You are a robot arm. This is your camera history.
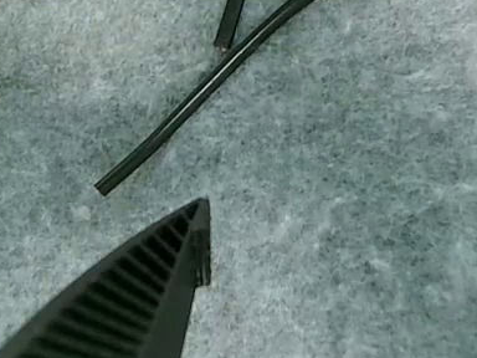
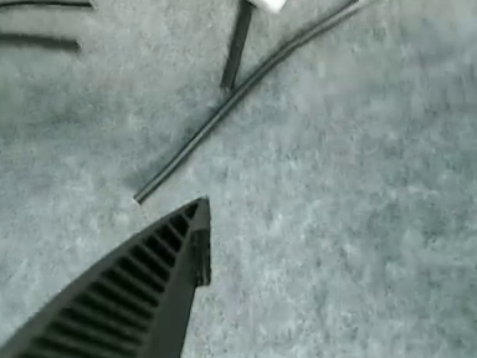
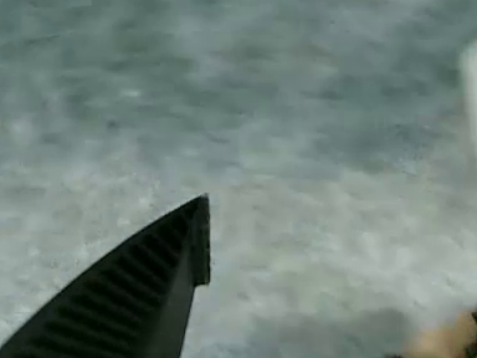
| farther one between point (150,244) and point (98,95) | point (98,95) |
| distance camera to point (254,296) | 19.9 centimetres |
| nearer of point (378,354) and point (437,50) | point (437,50) |
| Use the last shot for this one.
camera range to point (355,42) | 14.3 centimetres |
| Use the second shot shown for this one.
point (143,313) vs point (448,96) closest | point (143,313) |
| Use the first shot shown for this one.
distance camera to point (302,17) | 17.5 centimetres |
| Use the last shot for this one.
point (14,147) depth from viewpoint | 15.1 centimetres |
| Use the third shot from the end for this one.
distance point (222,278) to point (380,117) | 6.9 centimetres |
